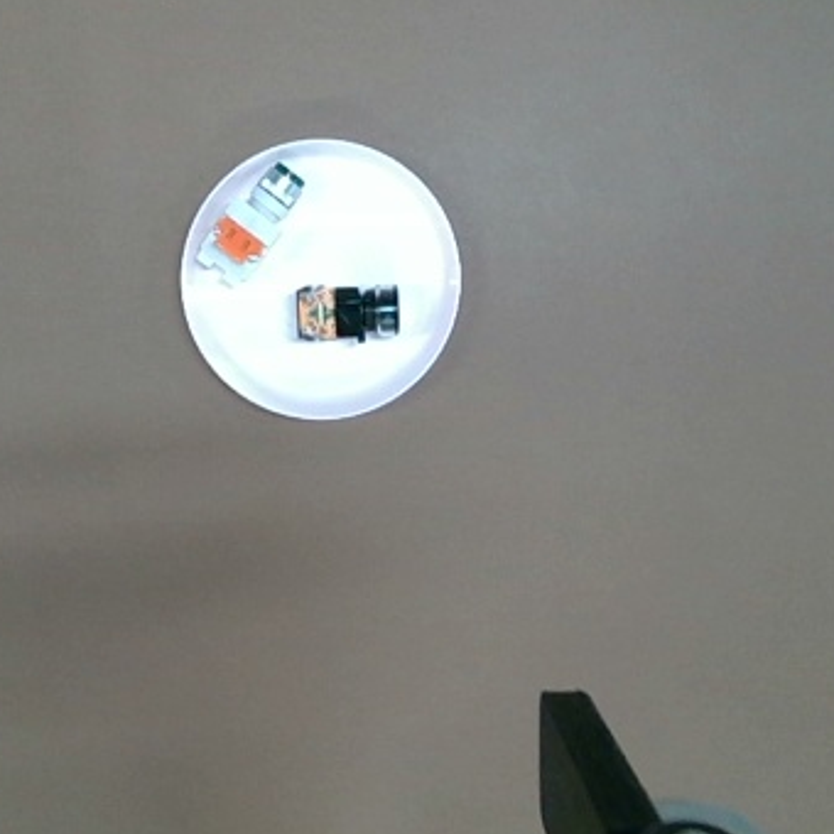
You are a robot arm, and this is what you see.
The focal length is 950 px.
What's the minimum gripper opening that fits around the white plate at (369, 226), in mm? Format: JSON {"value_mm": 182}
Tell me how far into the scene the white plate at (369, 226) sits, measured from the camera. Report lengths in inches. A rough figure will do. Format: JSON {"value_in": 25}
